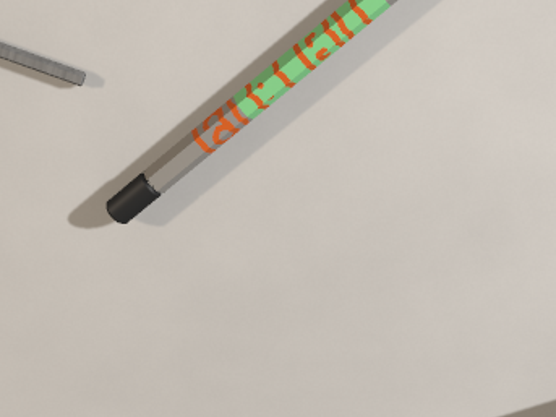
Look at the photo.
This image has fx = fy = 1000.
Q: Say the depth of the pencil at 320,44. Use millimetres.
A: 257
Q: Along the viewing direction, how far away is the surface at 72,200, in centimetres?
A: 28.3
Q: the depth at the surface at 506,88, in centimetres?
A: 26.5
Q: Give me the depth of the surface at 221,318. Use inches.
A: 11.5
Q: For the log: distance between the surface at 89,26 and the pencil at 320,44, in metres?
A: 0.060
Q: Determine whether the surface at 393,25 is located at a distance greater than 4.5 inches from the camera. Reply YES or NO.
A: YES
